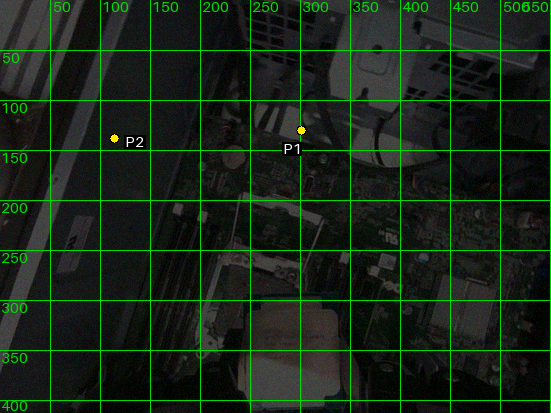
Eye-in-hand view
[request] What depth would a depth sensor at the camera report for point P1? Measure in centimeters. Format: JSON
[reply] {"estimate_cm": 30.0}
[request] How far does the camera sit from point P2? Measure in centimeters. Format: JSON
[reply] {"estimate_cm": 17.0}
